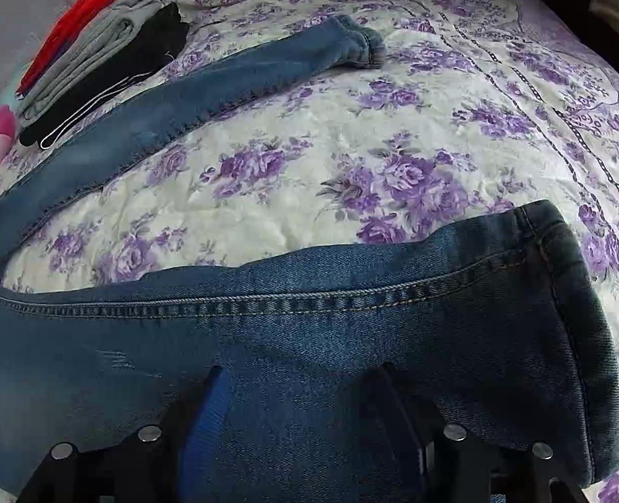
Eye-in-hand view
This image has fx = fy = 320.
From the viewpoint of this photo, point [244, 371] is 0.112 meters away.
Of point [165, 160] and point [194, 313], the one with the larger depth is point [165, 160].
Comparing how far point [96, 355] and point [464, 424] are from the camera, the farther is point [96, 355].
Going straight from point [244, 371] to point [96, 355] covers 0.085 meters.
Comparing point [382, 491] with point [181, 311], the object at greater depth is point [181, 311].
